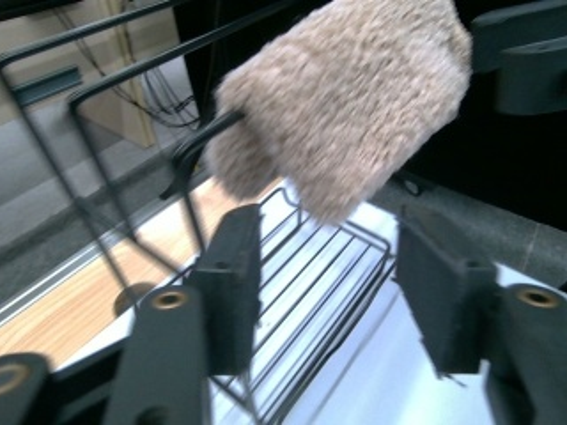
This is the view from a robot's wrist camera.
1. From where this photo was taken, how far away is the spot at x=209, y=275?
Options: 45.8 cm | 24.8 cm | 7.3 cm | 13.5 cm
7.3 cm
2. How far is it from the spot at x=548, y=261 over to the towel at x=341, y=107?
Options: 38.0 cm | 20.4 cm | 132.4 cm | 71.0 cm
132.4 cm
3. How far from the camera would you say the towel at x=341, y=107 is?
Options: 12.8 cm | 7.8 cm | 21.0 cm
12.8 cm
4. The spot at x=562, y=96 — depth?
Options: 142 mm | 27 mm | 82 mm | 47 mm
142 mm
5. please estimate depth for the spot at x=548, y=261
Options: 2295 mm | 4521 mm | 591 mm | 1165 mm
1165 mm
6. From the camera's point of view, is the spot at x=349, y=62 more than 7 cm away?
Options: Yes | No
Yes
